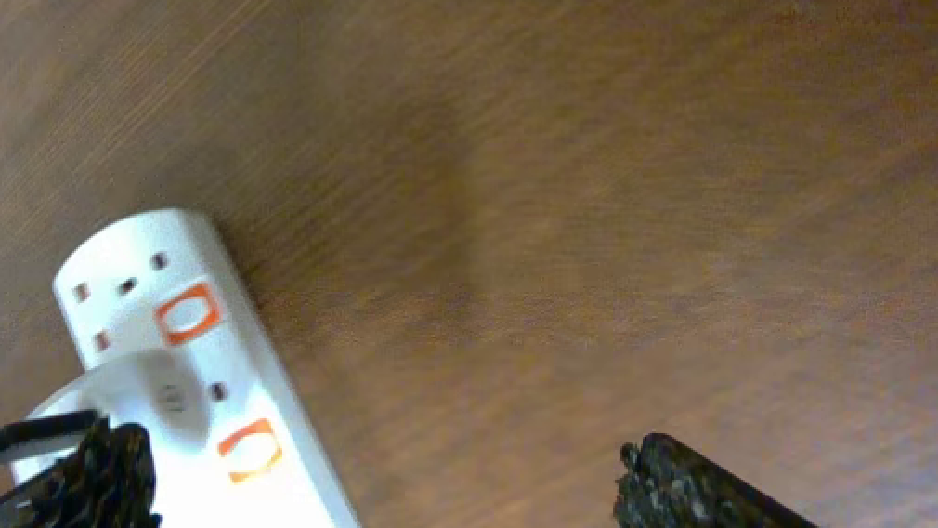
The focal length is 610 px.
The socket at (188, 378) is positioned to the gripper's left.
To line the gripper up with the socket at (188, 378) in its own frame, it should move 7 cm left and 6 cm down.
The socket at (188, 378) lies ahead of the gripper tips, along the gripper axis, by 9 cm.
